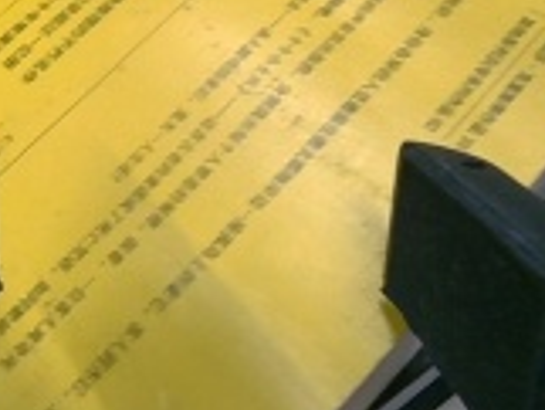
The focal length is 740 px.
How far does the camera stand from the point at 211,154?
12.7 centimetres

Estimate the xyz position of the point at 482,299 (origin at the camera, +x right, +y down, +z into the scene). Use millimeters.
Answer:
(20, 9, 78)

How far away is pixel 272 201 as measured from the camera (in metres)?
0.12

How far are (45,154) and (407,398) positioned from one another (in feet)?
0.29

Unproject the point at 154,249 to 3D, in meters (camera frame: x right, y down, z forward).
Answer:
(-0.019, 0.007, 0.119)

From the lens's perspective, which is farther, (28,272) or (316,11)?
(316,11)

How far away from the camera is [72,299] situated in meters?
0.11

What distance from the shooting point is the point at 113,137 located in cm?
13.1

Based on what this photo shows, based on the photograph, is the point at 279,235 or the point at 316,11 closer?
the point at 279,235

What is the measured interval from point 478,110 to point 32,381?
81mm

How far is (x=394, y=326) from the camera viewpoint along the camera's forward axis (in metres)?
0.10

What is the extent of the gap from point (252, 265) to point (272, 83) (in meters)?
0.04

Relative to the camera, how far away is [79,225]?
12.2 cm

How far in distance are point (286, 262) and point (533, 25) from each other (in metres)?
0.06

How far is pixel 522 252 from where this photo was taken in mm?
72

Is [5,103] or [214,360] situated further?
[5,103]

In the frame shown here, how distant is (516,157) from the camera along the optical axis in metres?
0.12

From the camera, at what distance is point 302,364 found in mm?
108

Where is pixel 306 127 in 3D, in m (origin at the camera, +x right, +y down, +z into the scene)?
(0.005, -0.013, 0.127)

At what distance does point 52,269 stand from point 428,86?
0.225 ft
